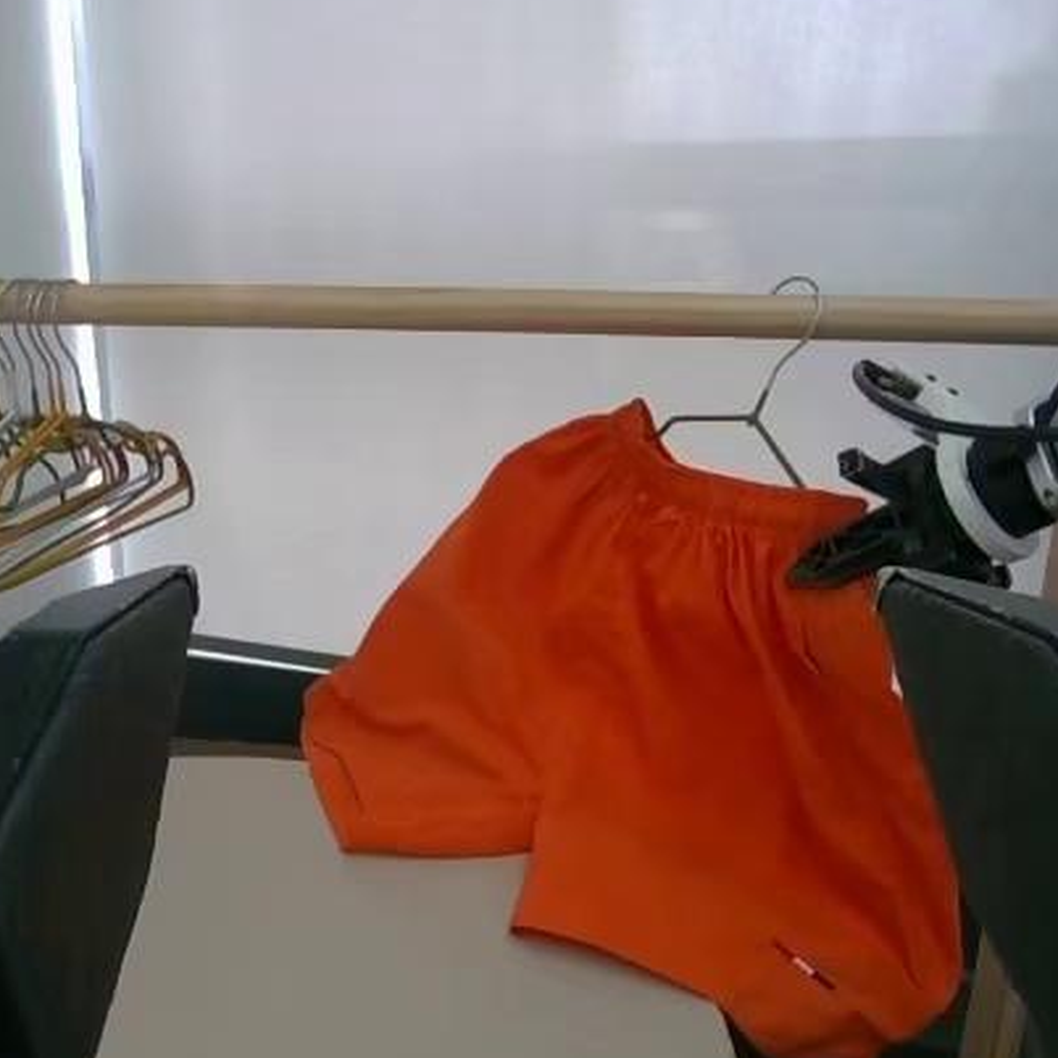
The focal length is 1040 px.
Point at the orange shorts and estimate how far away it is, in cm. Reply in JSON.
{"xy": [601, 690], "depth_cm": 64.5}
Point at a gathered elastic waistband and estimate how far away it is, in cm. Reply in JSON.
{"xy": [735, 501], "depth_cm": 62.4}
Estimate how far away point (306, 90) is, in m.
0.988
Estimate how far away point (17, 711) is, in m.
0.072
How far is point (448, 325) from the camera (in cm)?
63.4
